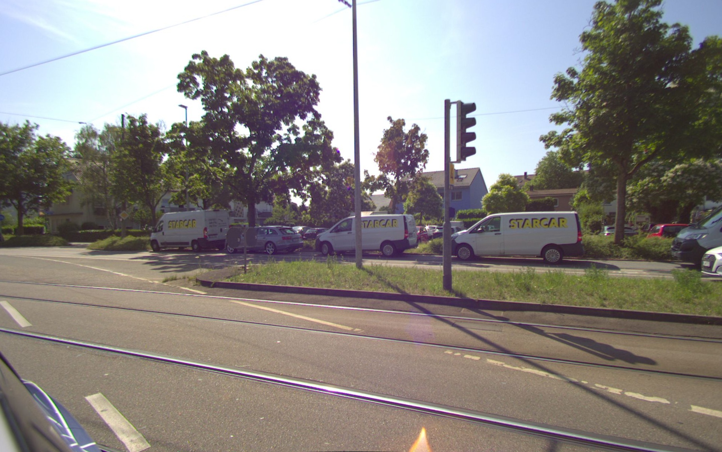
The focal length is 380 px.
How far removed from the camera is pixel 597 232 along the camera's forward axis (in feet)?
49.4

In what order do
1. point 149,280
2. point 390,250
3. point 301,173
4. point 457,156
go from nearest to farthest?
1. point 457,156
2. point 149,280
3. point 390,250
4. point 301,173

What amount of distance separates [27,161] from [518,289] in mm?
46456

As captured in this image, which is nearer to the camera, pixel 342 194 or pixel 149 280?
pixel 149 280

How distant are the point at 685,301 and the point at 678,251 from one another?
28.4 ft

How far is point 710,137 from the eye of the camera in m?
14.9

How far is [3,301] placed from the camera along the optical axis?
308 inches

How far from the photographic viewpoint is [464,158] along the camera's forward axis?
23.6 ft

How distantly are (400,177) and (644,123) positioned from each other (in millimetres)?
10501

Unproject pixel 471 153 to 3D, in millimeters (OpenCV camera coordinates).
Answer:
(2195, -1313, 7086)

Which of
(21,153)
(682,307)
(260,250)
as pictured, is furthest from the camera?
(21,153)

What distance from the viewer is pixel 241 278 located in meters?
9.14

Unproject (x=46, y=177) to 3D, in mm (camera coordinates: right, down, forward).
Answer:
(-33297, -4969, 40501)

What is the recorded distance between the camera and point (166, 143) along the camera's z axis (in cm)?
2242

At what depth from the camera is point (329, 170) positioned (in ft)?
85.1

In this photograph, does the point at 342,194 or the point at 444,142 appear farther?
the point at 342,194

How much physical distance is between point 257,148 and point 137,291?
17.1 meters

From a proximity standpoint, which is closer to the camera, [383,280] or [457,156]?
[457,156]

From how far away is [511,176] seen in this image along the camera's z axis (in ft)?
134

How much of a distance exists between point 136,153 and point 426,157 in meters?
21.9

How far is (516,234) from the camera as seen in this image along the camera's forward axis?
14244mm

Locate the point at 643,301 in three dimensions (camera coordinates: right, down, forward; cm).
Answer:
(457, 118, 594)

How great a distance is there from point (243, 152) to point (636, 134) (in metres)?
21.6
